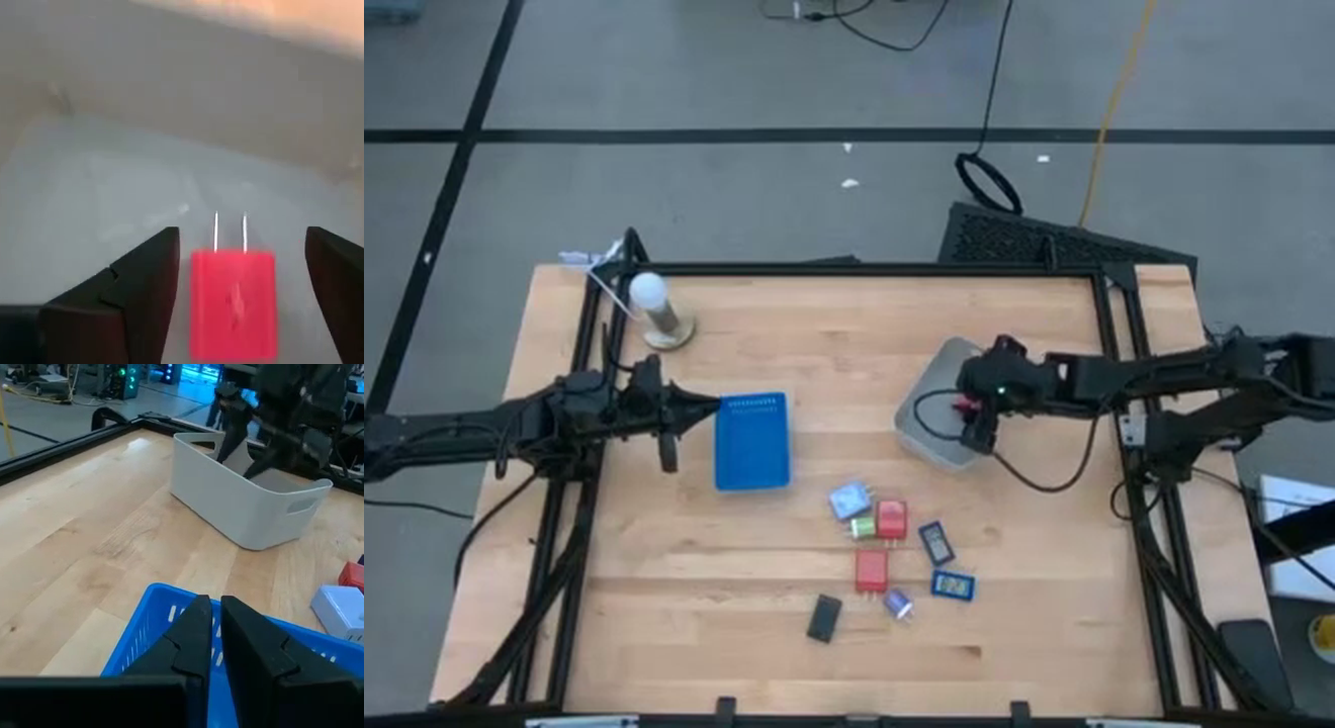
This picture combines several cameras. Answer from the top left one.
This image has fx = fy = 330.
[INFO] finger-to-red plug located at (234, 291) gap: 20 mm
